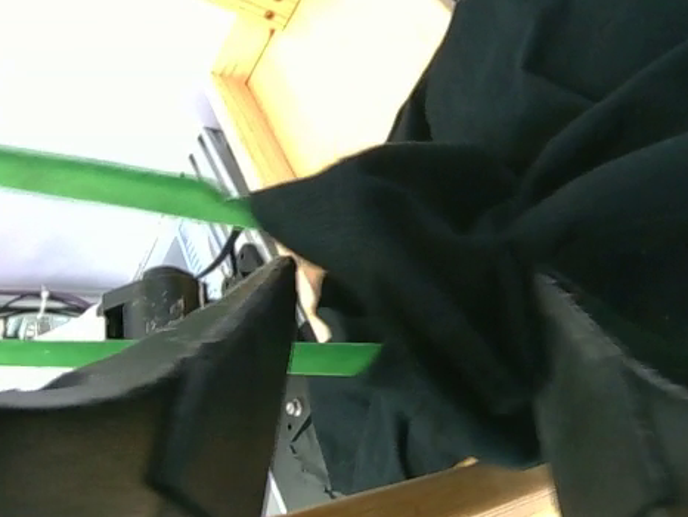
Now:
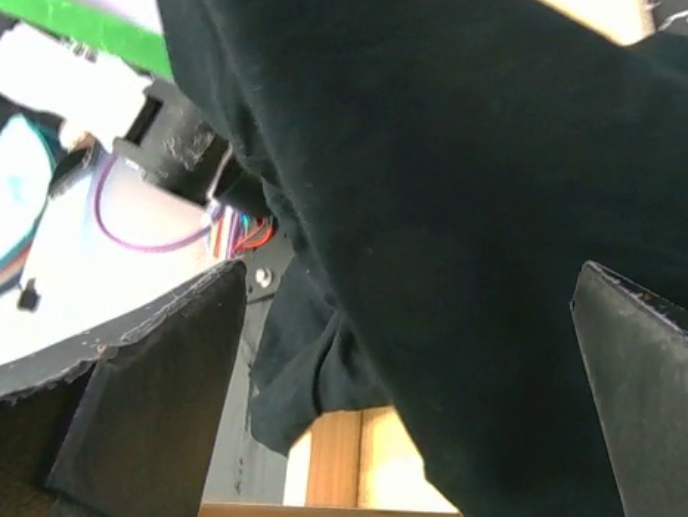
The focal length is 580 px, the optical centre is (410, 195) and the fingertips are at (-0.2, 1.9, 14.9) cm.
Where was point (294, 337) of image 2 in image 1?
[348, 432]
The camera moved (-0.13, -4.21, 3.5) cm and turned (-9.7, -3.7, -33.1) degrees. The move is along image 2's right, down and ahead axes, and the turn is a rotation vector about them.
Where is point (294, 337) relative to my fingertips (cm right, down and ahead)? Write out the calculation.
Same point in image 1: (348, 432)
Lens distortion: small
Corrected for the turn = (348, 432) rotated by (9.7, 3.7, 33.1) degrees = (300, 270)
Disparity in y = 270 − 337 = -67 px
Pixels from centre = 270 − 195 = 75 px
Depth = (focal length × move down − pixels from centre × move ahead) ÷ disparity = (580 × (-4.21) − 75 × 3.5) ÷ (-67) = (-2441.8 − 262.5) ÷ (-67) = -2704.3 ÷ (-67) = 40.4 cm
Right of the camera = (x − centre x) × depth ÷ focal length = (294 − 410) × 40.4 ÷ 580 = -8.1 cm
Down from the camera = (y − centre y) × depth ÷ focal length = (337 − 195) × 40.4 ÷ 580 = 9.9 cm
From the fingertips = (right, down, depth) − fingertips = (-8.1, 9.9, 40.4) − (-0.2, 1.9, 14.9) = (-7.9, 8.0, 25.5) cm
Between the fingers? no
